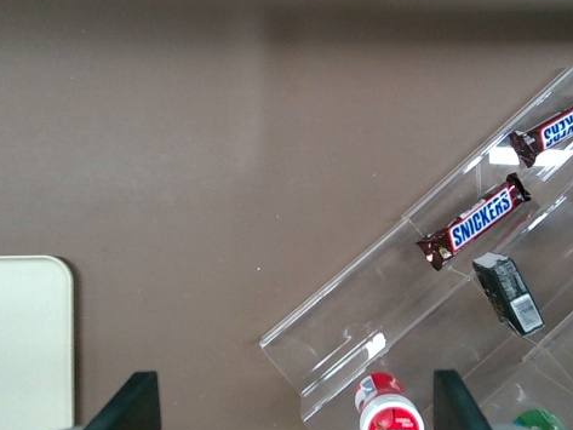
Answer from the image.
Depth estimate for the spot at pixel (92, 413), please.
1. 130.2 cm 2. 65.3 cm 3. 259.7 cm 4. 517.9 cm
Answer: 2
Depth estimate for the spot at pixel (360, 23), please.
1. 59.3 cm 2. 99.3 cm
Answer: 1
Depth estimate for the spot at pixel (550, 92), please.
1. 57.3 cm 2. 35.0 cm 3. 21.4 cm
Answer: 1
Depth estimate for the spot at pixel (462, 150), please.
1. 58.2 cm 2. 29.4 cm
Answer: 1
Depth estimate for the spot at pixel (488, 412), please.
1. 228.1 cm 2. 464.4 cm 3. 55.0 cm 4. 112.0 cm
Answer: 3
